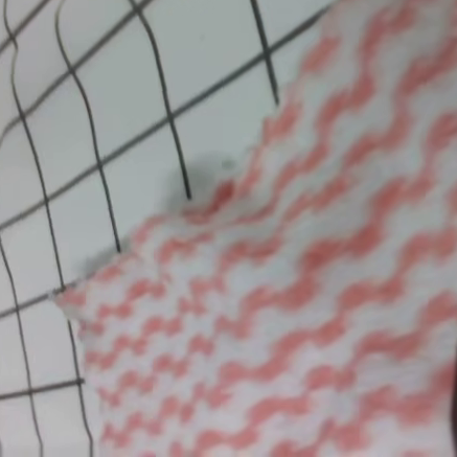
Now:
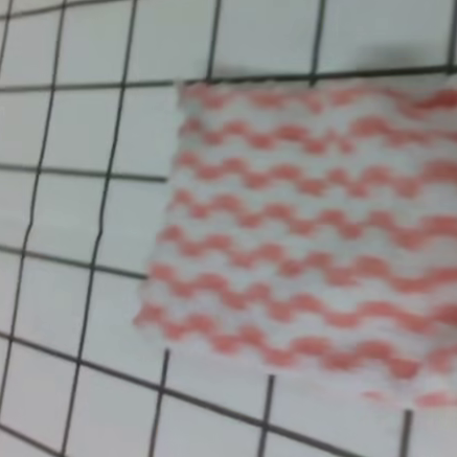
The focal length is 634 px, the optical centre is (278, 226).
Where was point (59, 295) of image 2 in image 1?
out of view
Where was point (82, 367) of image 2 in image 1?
out of view
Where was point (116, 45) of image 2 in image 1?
[44, 256]
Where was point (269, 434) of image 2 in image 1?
out of view
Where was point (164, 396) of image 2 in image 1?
out of view
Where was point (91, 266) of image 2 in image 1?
out of view
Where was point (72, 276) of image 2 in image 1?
out of view
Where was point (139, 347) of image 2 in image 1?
out of view
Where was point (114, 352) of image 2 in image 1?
out of view
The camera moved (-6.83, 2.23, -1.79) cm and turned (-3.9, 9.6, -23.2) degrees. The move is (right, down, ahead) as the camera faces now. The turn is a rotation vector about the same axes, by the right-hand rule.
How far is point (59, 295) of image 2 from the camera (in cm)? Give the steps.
Same point in image 1: out of view, so can't triangulate
Depth by eye ~ 27.3 cm
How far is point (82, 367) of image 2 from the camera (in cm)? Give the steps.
Same point in image 1: out of view, so can't triangulate
Depth by eye ~ 26.0 cm
